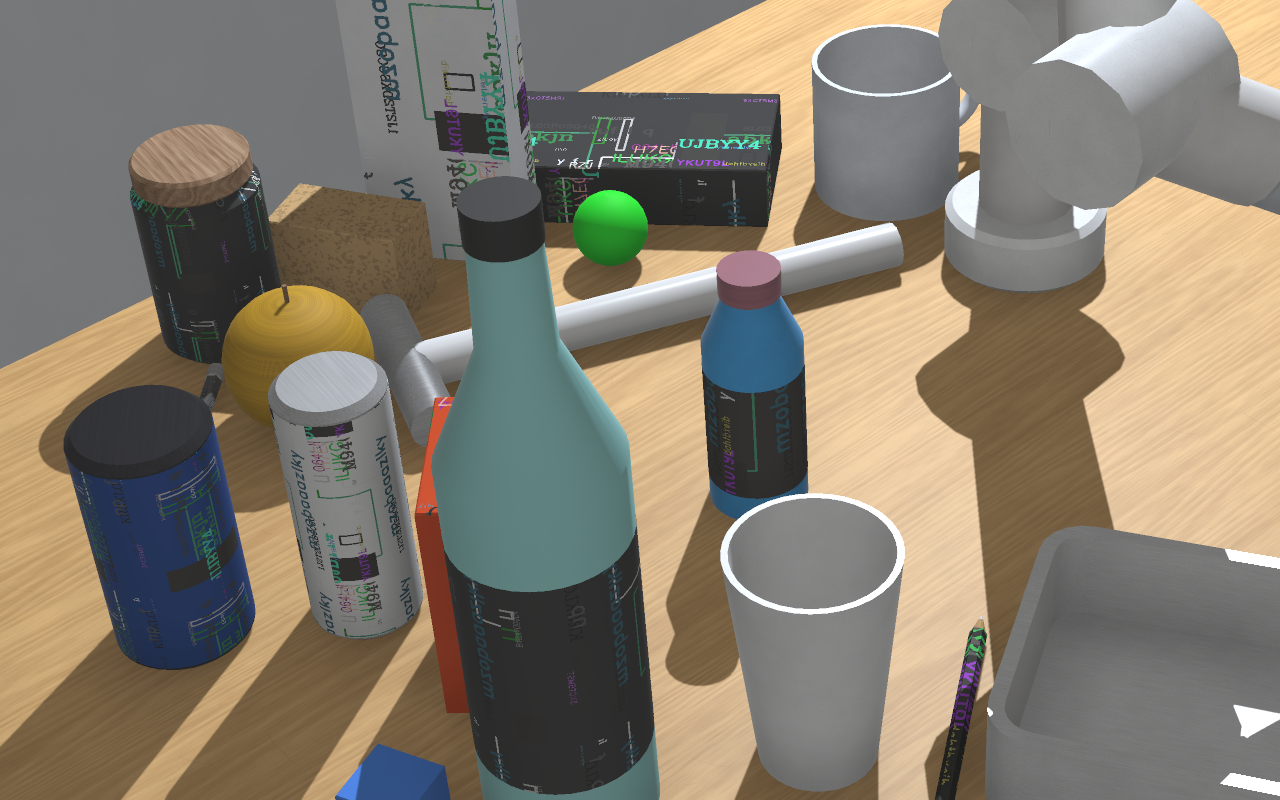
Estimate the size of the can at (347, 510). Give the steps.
Actual size: about 13.9 cm
Opposite edges: (321, 352), (369, 638)
Size in the image = sqrt((369 - 321)^2 + (638 - 352)^2) = 290 px
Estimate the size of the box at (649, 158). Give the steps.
Actual size: about 14.3 cm
Opposite edges: (533, 157), (779, 160)
Size in the image = sqrt((779 - 533)^2 + (160 - 157)^2) = 246 px
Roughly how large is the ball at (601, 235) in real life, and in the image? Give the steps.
Actual size: about 4.2 cm
Opposite edges: (583, 254), (636, 201)
Size in the image = sqrt((636 - 583)^2 + (254 - 201)^2) = 75 px
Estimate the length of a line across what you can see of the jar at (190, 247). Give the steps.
Actual size: about 6.8 cm
Opposite edges: (144, 258), (270, 229)
Size in the image = sqrt((270 - 144)^2 + (258 - 229)^2) = 129 px
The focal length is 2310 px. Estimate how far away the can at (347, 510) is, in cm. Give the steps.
Distance = focal length * actual size / size in the image = 2310 * 13.9 / 290 = 110.7 cm
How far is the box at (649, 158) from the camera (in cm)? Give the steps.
Distance = focal length * actual size / size in the image = 2310 * 14.3 / 246 = 134.3 cm
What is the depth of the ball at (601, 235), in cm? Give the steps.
Distance = focal length * actual size / size in the image = 2310 * 4.2 / 75 = 129.4 cm
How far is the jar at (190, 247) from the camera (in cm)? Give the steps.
Distance = focal length * actual size / size in the image = 2310 * 6.8 / 129 = 121.8 cm
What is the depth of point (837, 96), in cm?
129.9
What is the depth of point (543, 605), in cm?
87.6
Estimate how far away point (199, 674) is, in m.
1.068
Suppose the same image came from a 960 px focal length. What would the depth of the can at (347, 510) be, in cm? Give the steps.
Distance = focal length * actual size / size in the image = 960 * 13.9 / 290 = 46.0 cm
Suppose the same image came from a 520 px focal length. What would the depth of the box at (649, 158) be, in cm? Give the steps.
Distance = focal length * actual size / size in the image = 520 * 14.3 / 246 = 30.2 cm
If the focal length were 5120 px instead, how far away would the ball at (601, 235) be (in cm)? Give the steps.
Distance = focal length * actual size / size in the image = 5120 * 4.2 / 75 = 286.7 cm
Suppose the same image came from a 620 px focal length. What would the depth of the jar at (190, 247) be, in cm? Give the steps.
Distance = focal length * actual size / size in the image = 620 * 6.8 / 129 = 32.7 cm
